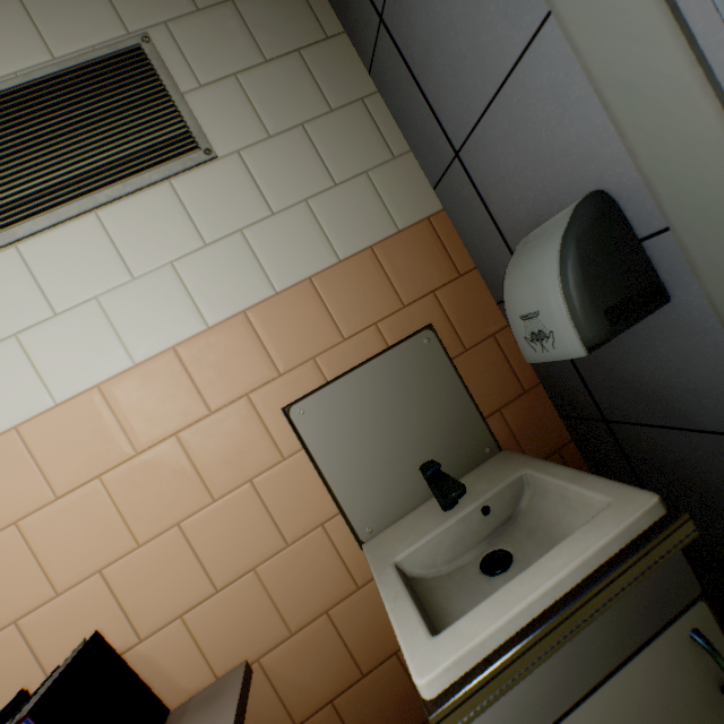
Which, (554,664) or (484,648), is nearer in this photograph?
(484,648)

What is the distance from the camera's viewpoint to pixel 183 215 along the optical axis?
121cm

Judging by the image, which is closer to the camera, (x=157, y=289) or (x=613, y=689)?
(x=613, y=689)

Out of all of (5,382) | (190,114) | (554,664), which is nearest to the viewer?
(554,664)

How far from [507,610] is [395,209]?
1.22m

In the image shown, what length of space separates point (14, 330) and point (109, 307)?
0.89 ft

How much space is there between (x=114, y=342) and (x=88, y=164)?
577 millimetres

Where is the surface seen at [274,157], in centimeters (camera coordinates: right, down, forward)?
(-31, -72, 127)

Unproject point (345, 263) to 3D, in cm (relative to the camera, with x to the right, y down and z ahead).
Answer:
(-6, -35, 129)

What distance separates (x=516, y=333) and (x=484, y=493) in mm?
485

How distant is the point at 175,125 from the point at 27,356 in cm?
88

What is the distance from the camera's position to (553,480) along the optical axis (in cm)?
96

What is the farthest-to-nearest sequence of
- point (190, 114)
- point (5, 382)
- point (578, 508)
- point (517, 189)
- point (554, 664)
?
point (190, 114)
point (5, 382)
point (517, 189)
point (578, 508)
point (554, 664)

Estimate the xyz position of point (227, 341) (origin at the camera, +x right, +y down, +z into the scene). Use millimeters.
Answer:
(-445, -69, 1201)

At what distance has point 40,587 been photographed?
107cm

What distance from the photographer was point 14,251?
1116 mm

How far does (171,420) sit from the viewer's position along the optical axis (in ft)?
3.79

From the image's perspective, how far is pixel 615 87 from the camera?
0.67 meters

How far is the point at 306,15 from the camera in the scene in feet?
4.35

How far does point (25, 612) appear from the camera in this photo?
105 centimetres

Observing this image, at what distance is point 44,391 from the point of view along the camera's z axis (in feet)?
3.62

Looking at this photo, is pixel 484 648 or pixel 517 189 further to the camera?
pixel 517 189

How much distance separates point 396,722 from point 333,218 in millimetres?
1723
